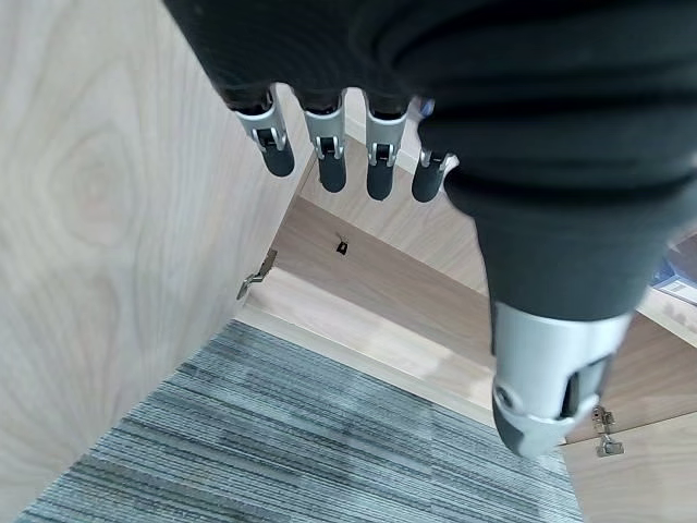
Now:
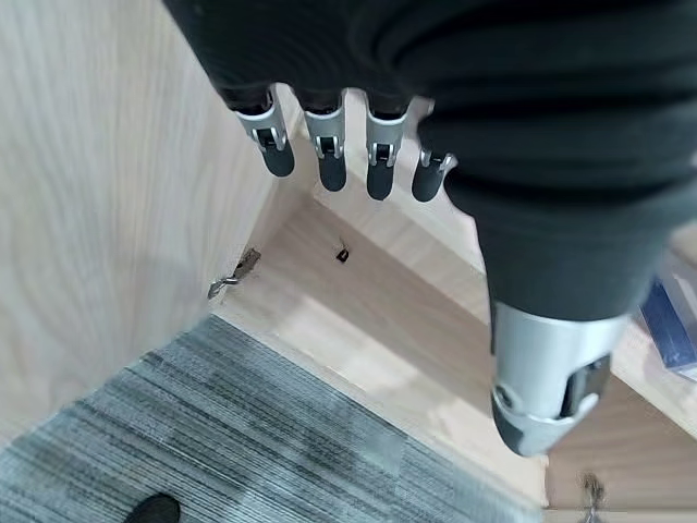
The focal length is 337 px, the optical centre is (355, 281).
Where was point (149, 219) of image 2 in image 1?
[216, 211]
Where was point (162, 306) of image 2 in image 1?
[204, 308]
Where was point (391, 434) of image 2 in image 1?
[418, 403]
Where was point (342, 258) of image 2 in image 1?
[342, 250]
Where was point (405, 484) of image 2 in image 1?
[439, 445]
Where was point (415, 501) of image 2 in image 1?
[451, 459]
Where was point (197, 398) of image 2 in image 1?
[238, 398]
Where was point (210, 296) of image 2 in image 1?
[237, 298]
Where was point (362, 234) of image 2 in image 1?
[354, 227]
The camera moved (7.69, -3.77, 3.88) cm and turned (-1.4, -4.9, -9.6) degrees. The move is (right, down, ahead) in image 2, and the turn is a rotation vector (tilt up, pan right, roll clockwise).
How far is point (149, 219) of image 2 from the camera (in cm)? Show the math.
Same point in image 1: (216, 211)
Lens distortion: small
With the camera's turn undone = (216, 211) rotated by (1.4, 4.9, 9.6) degrees = (262, 185)
Shift in x = 262 - 149 = 113 px
Pixels from centre = 262 - 355 = -93 px
Depth = (focal length * move right - pixels from centre * move ahead) / shift = (337 * 7.69 - (-93) * 3.88) / 113 = (2591.53 - (-360.84)) / 113 = 2952.37 / 113 = 26.1 cm
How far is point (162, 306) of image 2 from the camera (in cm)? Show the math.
Same point in image 1: (204, 308)
Lens distortion: small
With the camera's turn undone = (204, 308) rotated by (1.4, 4.9, 9.6) degrees = (236, 277)
Shift in x = 236 - 162 = 74 px
Pixels from centre = 236 - 355 = -119 px
Depth = (focal length * move right - pixels from centre * move ahead) / shift = (337 * 7.69 - (-119) * 3.88) / 74 = (2591.53 - (-461.72)) / 74 = 3053.25 / 74 = 41.3 cm
